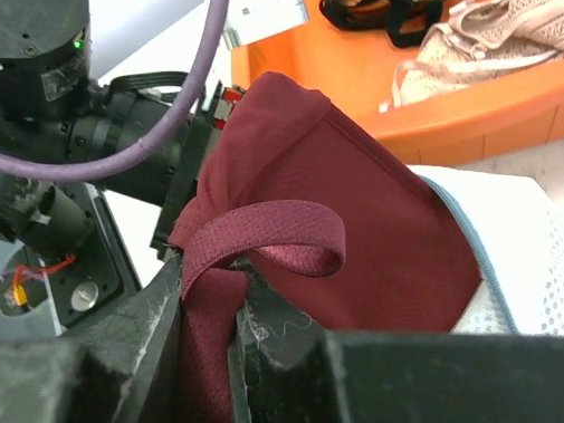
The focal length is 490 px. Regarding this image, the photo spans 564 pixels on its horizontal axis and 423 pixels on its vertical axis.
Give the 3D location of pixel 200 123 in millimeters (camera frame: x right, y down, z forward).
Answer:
(-40, -43, 232)

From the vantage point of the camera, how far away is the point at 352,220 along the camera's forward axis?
0.158 metres

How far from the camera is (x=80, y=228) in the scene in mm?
467

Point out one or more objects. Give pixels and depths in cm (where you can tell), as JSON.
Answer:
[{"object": "maroon bra", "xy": [308, 211], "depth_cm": 11.1}, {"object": "bag", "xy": [532, 268]}]

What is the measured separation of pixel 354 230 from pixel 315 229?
5.2cm

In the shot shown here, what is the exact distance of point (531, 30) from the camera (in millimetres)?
362

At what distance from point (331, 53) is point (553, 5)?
0.207 meters

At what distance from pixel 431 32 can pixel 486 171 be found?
132mm

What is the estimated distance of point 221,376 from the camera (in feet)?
0.319

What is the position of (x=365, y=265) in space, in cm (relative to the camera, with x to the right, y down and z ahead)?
(2.6, 1.7, 16.1)

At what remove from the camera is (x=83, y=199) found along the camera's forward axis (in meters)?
0.507

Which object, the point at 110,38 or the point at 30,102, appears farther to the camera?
the point at 110,38

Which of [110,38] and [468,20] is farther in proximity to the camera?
[110,38]

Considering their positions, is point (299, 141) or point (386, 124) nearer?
point (299, 141)

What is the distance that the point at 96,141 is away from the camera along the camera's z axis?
233 mm

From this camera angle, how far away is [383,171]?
0.162 metres

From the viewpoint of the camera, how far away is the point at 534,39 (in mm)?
368

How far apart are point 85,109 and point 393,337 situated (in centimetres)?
22.6
